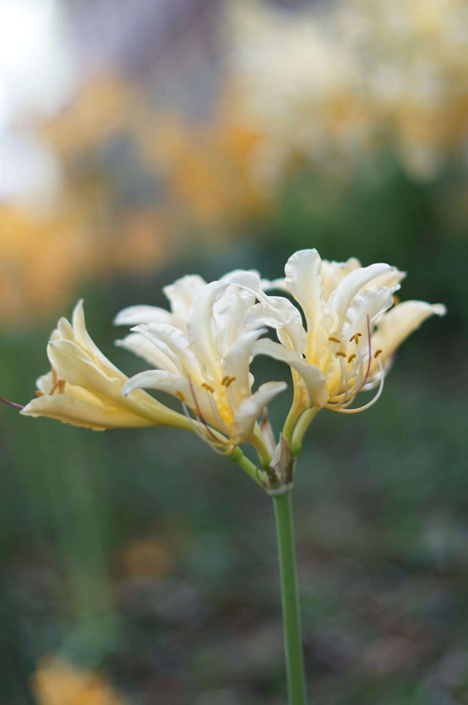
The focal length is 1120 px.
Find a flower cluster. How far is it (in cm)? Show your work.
Pixel: (226, 348)
Opposite edges: (21, 412), (444, 309)
Size in pixels = √((444 − 21)² + (412 − 309)²) = 435 px
Actual size ≈ 17.3 cm
Depth = focal length × actual size / size in pixels = 1120 × 17.3 / 435 = 44.5 cm
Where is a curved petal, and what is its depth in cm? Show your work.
Pixel: (105, 384)
Opposite edges: (47, 349), (183, 427)
Size in pixels = √((183 − 47)² + (427 − 349)²) = 157 px
Actual size ≈ 6.1 cm
Depth = focal length × actual size / size in pixels = 1120 × 6.1 / 157 = 43.5 cm
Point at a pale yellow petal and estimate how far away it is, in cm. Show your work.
Pixel: (82, 412)
Opposite edges: (26, 405), (151, 423)
Size in pixels = √((151 − 26)² + (423 − 405)²) = 126 px
Actual size ≈ 5.0 cm
Depth = focal length × actual size / size in pixels = 1120 × 5.0 / 126 = 44.4 cm
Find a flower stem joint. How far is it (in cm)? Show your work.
Pixel: (279, 470)
Opposite edges: (275, 495), (282, 433)
Size in pixels = √((282 − 275)² + (495 − 433)²) = 62 px
Actual size ≈ 2.4 cm
Depth = focal length × actual size / size in pixels = 1120 × 2.4 / 62 = 43.4 cm
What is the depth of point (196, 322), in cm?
43.6
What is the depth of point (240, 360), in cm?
42.4
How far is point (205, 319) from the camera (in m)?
0.437
